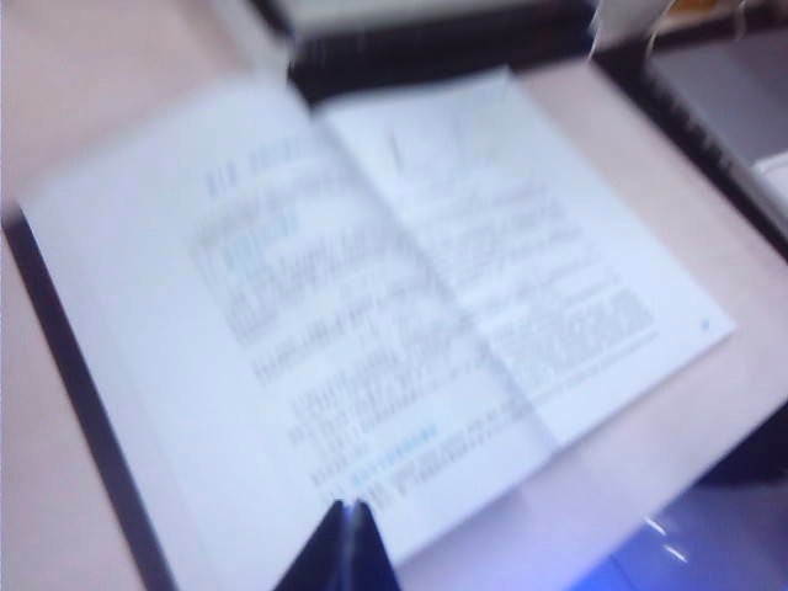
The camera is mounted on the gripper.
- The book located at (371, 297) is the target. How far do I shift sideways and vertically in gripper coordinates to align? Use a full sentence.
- Aligning the claw with the book located at (371, 297) in the gripper's own frame takes 0.3 inches left and 1.9 inches down.
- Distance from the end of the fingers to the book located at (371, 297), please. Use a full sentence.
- Measured from the fingertips, the book located at (371, 297) is 6.8 inches away.
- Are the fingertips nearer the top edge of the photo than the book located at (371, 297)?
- No.
